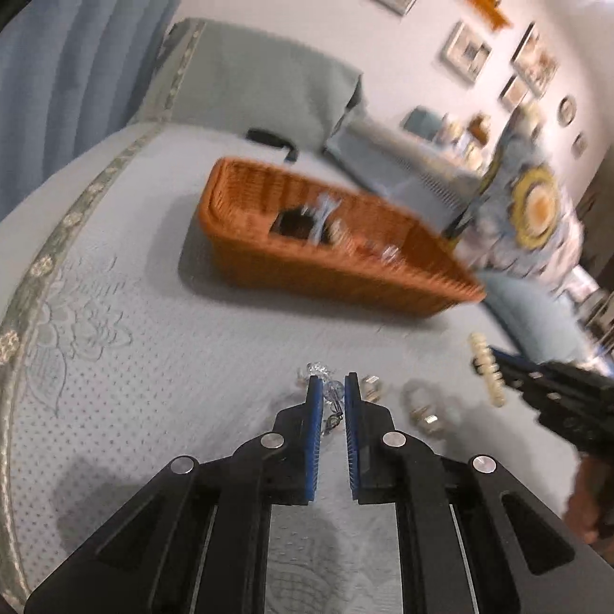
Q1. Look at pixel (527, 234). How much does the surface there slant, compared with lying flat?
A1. 81°

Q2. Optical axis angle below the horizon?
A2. 36°

